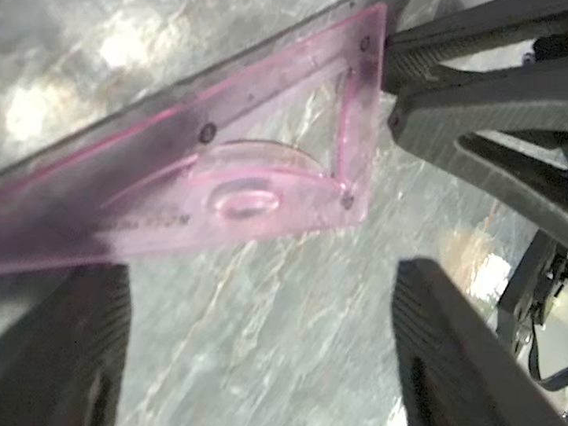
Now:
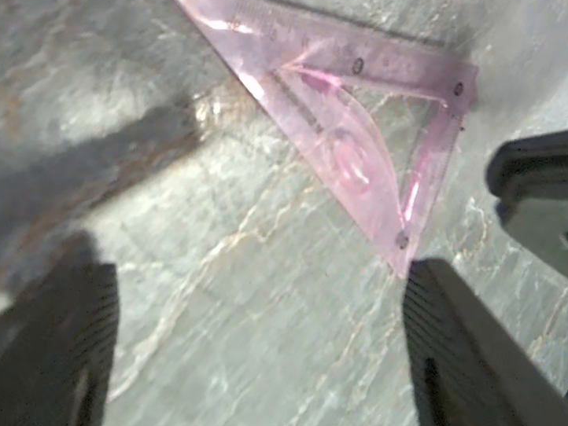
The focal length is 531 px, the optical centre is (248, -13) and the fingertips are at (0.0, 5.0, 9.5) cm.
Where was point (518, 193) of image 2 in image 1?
[407, 106]
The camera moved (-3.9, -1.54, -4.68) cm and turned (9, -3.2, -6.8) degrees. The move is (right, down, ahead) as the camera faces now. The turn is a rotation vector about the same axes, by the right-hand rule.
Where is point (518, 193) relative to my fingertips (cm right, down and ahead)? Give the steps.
In image 1: (407, 106)
Lens distortion: small
Corrected for the turn = (407, 106) rotated by (-9, 3.2, 6.8) degrees = (428, 222)
Disparity in x = 428 - 518 = -90 px
Pixels from centre = 428 - 248 = 180 px
Depth = (focal length · move right - pixels from centre · move ahead) / disparity = (531 · (-3.9) - 180 · (-4.68)) / (-90) = (-2070.9 - (-842.4)) / (-90) = -1228.5 / (-90) = 13.7 cm
Right of the camera ≈ 7.0 cm
Down from the camera ≈ 5.0 cm
From the fingertips = (right, down, depth) - fingertips = (7.0, 5.0, 13.7) - (0.0, 5.0, 9.5) = (7.0, 0.0, 4.2) cm
Between the fingers? no
